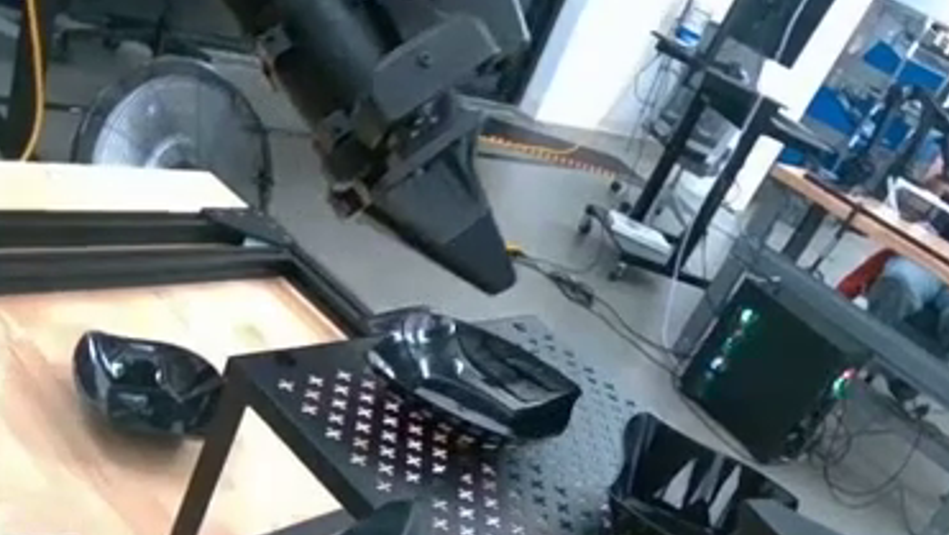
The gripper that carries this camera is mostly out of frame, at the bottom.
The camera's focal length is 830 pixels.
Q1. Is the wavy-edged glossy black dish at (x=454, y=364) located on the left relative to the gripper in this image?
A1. yes

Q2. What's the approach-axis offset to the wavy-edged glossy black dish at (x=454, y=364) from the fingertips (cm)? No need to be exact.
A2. 25

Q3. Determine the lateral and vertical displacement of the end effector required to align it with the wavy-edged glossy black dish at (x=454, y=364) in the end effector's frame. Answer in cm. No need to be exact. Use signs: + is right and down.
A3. (-4, 6)

